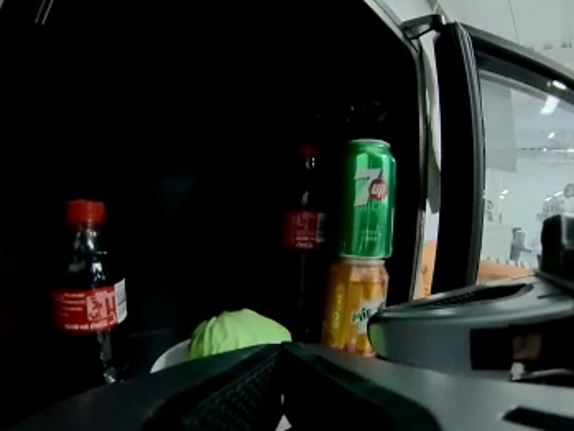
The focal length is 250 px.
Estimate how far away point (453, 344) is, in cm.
8.8
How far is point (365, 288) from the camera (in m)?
0.209
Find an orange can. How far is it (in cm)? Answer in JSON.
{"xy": [357, 291], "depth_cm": 21.1}
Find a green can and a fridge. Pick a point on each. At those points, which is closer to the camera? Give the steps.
Green can: at (367, 206), depth ≈ 20.5 cm
Fridge: at (130, 37), depth ≈ 17.6 cm
Comparison: 17.6 < 20.5
Answer: fridge
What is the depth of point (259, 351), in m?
0.094
